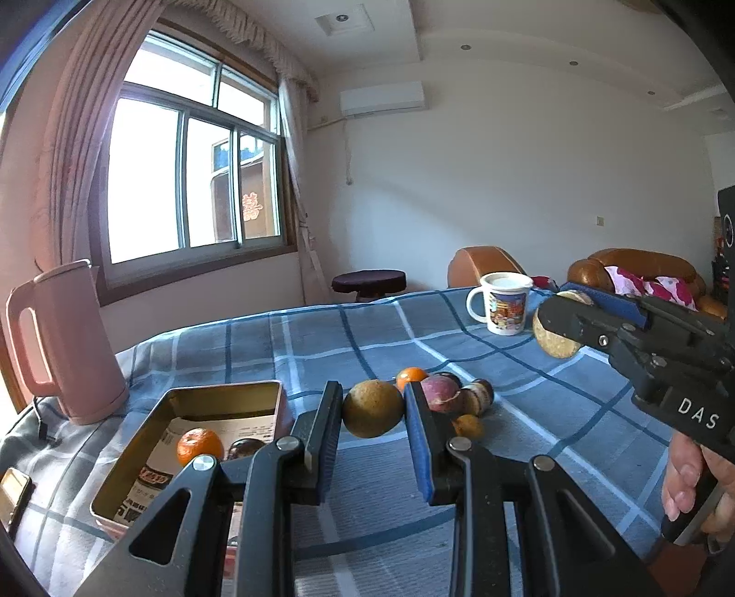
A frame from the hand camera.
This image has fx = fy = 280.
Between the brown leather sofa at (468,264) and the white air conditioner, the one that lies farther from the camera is the white air conditioner.
